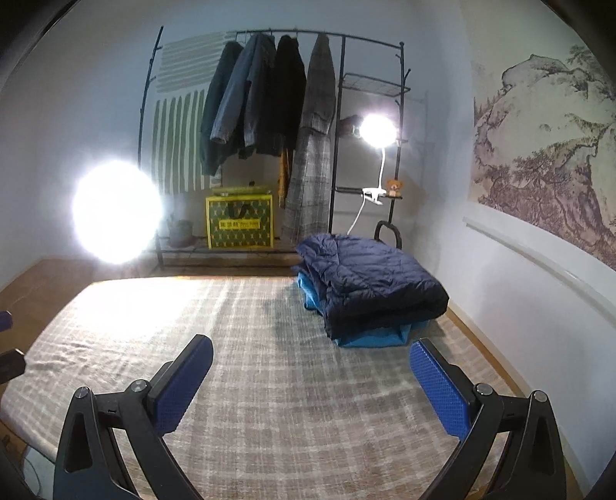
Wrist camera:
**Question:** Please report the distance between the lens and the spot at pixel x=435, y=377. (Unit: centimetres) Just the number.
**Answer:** 7.9

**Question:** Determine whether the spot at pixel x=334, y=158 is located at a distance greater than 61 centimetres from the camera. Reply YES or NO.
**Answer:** YES

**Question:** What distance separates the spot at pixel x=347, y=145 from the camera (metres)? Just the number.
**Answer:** 1.326

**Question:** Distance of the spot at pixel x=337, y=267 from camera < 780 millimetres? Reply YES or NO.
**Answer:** YES

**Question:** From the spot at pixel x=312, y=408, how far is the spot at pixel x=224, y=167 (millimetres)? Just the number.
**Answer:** 1205

